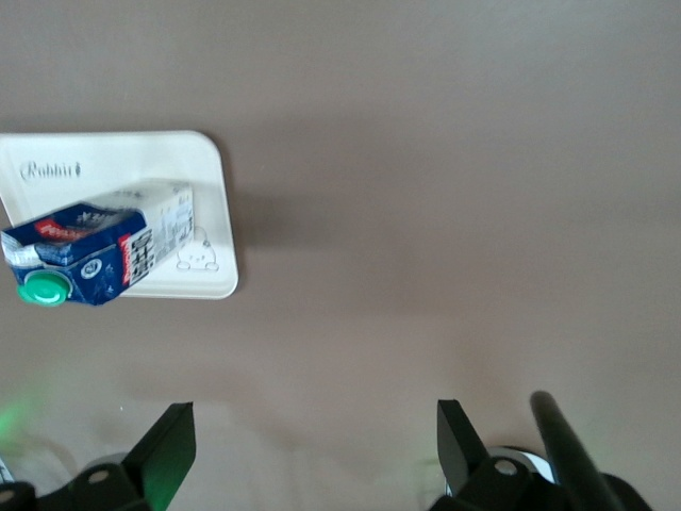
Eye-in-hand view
TCP line-up move for the green cap: 22 cm to the left / 2 cm up
axial distance tip to the green cap: 16 cm
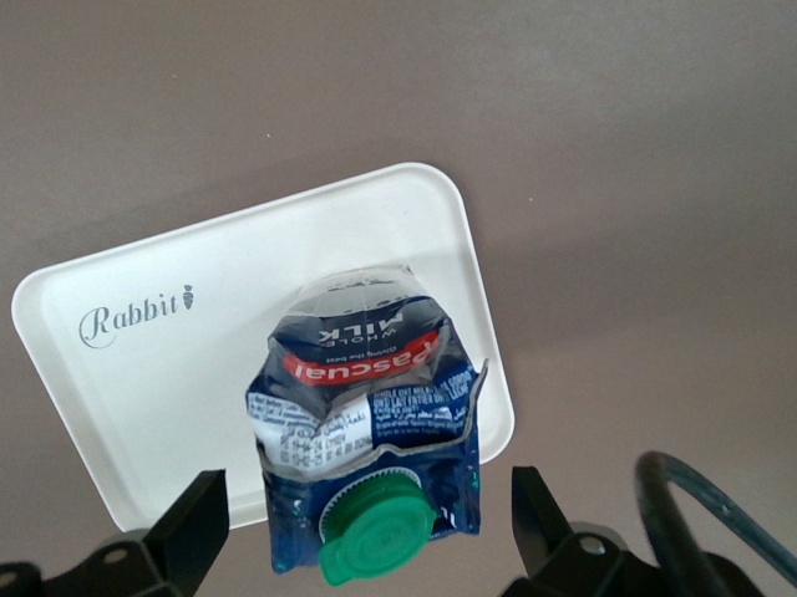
TCP line-up move for the tray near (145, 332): 16 cm to the left / 2 cm up
axial distance tip to the tray: 16 cm
